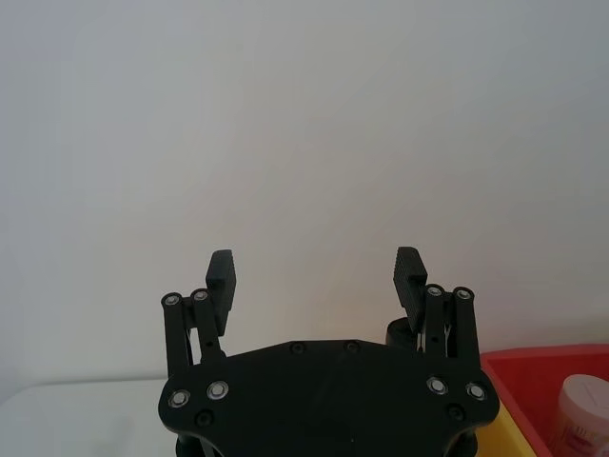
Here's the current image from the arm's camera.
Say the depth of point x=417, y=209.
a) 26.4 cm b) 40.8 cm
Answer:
b
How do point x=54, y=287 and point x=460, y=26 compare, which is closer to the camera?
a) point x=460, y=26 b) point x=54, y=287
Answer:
a
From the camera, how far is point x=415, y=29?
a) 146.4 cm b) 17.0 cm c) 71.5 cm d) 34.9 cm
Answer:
d
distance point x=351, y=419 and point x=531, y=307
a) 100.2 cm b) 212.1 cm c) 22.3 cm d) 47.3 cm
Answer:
d
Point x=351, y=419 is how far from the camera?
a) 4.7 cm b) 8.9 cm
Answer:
b
